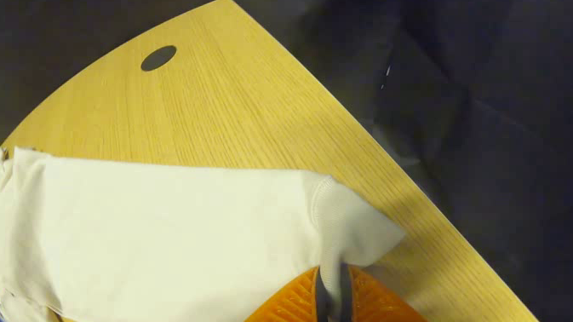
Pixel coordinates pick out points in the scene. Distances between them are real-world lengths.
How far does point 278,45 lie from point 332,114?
0.390 feet

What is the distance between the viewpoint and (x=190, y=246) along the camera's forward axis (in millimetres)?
163

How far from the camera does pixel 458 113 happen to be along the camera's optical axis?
1.288ft

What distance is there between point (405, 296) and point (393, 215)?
0.053 meters

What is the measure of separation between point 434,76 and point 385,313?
1.509 feet

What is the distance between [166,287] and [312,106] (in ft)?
0.587

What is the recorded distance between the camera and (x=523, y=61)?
234 millimetres

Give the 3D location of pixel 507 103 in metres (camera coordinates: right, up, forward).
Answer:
(0.314, 0.094, 0.290)

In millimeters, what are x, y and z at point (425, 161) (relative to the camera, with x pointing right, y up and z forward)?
(297, -3, 534)

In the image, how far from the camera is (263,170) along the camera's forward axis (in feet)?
0.585

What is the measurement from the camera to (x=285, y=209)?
0.163 metres

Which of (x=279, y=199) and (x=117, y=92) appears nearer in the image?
(x=279, y=199)

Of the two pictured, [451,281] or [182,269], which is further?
[182,269]

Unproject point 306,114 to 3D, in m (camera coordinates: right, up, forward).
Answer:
(0.014, 0.038, 0.195)

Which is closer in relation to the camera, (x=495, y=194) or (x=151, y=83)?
(x=151, y=83)

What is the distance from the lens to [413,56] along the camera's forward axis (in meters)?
0.443

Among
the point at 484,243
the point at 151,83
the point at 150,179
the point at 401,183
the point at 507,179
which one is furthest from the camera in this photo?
the point at 484,243

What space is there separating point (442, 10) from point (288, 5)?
10.40 inches

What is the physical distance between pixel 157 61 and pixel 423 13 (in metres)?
0.427

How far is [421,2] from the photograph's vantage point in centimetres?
35.5

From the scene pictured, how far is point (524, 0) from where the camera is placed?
182mm

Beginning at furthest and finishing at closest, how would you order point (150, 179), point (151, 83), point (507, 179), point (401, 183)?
point (507, 179), point (151, 83), point (150, 179), point (401, 183)

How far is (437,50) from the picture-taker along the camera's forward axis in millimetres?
377
